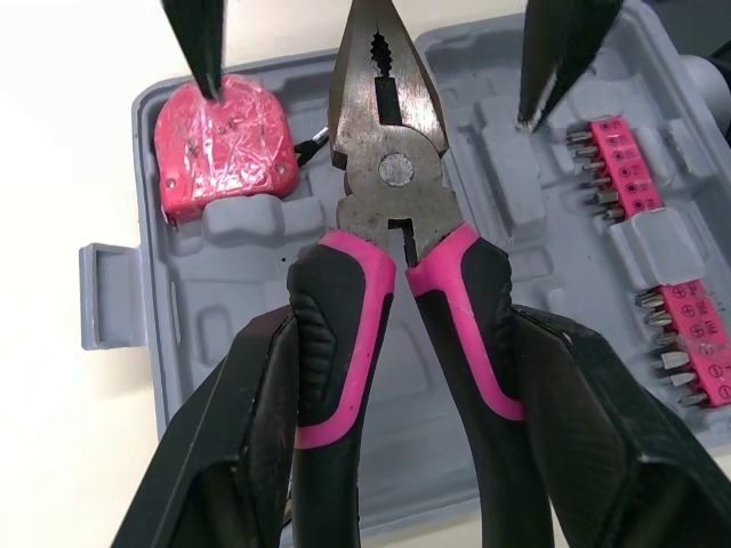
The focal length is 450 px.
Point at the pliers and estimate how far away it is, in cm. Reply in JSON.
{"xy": [388, 171], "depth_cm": 9.6}
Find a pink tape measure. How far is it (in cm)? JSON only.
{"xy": [223, 142], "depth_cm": 18.7}
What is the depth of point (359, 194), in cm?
9.6
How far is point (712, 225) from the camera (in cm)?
19.2
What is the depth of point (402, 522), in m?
0.147
